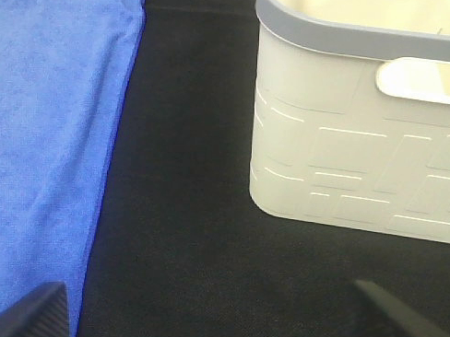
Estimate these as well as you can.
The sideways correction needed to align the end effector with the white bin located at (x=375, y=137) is 13 centimeters to the right.
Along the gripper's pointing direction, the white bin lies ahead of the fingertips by 22 centimeters.
